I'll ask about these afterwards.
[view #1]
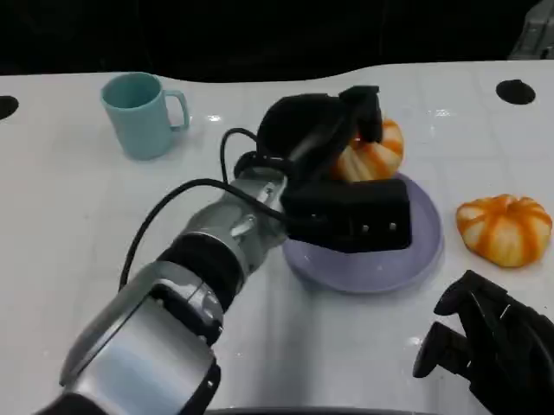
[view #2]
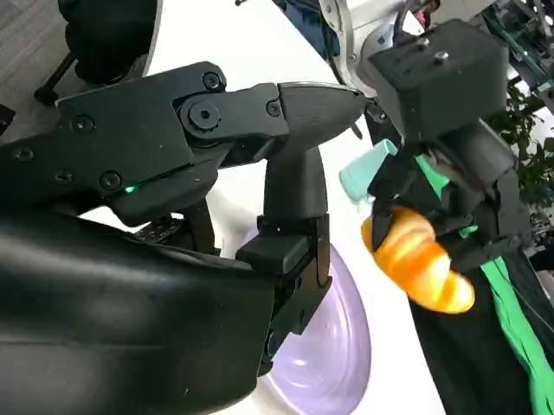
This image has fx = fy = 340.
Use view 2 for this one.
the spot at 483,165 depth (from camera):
18.4 cm
